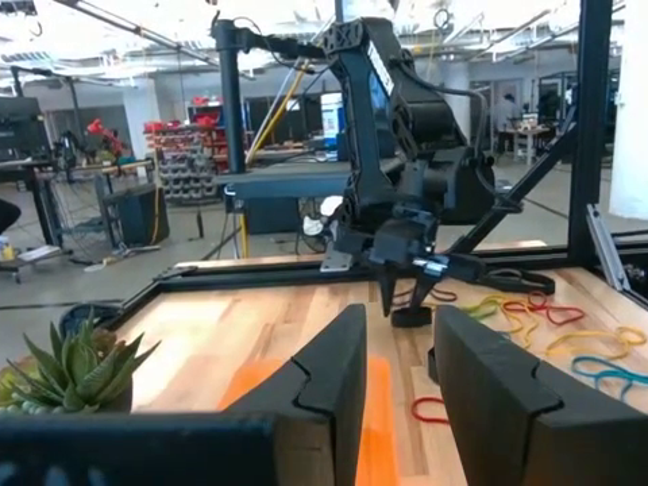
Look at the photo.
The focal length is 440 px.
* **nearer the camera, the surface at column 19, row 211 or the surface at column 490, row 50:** surface at column 19, row 211
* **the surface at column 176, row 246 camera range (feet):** 11.8
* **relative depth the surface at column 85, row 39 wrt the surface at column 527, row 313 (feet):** 12.2
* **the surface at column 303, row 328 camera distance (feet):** 1.9
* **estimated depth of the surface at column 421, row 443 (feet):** 1.1
